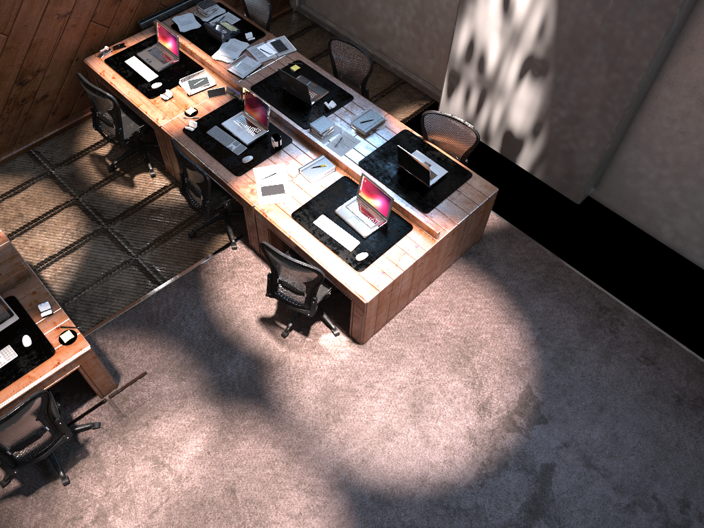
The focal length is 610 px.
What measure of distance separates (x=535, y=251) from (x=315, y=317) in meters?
2.29

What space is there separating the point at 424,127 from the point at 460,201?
0.86m

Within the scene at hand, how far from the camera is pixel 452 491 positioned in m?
4.71

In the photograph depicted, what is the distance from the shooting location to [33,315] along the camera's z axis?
4626 millimetres

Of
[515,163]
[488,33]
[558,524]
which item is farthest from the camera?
[515,163]

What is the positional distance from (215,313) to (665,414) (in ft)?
13.0

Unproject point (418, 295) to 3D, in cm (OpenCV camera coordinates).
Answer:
(62, 29, 571)

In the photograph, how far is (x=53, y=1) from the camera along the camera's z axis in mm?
5875

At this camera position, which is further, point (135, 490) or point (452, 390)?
point (452, 390)

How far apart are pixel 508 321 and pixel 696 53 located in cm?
267

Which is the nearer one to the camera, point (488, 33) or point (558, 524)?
point (558, 524)

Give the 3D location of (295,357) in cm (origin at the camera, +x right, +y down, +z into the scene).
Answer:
(-49, 81, 531)

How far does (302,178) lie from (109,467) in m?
2.86

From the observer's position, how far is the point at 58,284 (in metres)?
5.66

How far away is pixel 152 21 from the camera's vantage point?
662 cm

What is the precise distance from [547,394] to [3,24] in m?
5.96

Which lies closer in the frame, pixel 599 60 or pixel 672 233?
pixel 599 60

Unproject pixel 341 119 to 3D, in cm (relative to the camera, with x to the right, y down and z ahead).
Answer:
(-10, -142, 598)

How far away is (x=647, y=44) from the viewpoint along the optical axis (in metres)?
4.78

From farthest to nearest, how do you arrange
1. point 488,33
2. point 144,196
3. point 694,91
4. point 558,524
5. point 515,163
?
point 515,163, point 144,196, point 488,33, point 694,91, point 558,524

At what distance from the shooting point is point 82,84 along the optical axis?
18.8 feet

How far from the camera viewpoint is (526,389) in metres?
5.21

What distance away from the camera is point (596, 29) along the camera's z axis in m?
5.02
